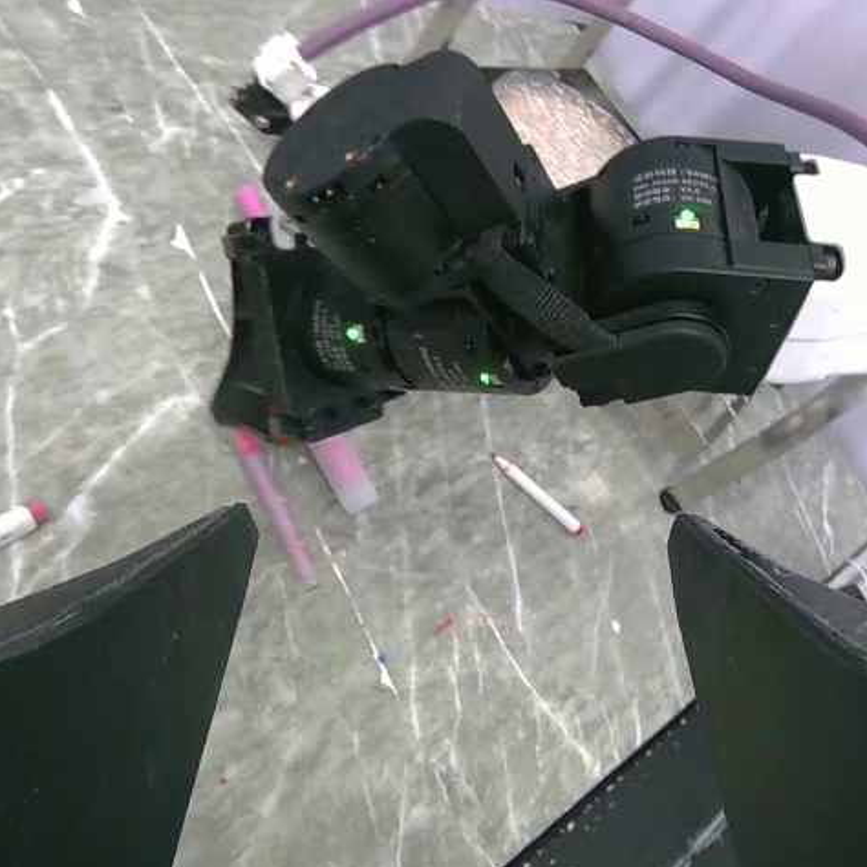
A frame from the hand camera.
Q1. Which image direction, left or right, takes a centred tool away from the white pen located at column 26, row 518?
1. right
2. left
A1. 1. right

Q2. Should the gripper head right in the camera's view if it wants to get sideways closer to the white-barrelled pen located at column 571, row 524?
1. no
2. yes
A2. 2. yes

Q3. Which direction in the camera image, left or right, would you advise sending the gripper so it ends up farther from the white-barrelled pen located at column 571, row 524?
1. right
2. left
A3. 2. left

Q4. Suppose the picture is rotated 270 degrees clockwise. Is the white pen located at column 26, row 518 then in the bottom or top half?
1. bottom
2. top
A4. 1. bottom

